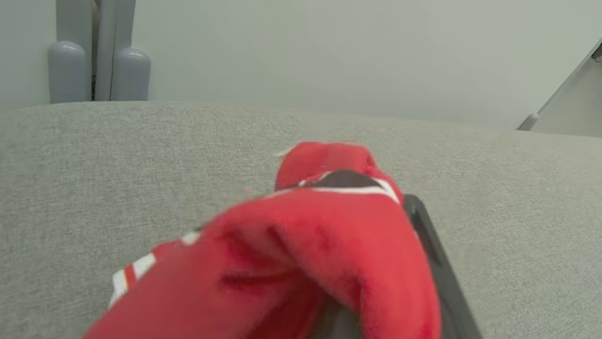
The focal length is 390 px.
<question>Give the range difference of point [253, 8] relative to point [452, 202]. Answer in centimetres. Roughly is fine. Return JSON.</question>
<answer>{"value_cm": 21}</answer>
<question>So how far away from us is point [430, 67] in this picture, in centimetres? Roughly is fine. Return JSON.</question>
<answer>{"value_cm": 72}</answer>
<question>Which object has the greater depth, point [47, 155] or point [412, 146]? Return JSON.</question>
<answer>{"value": "point [412, 146]"}</answer>
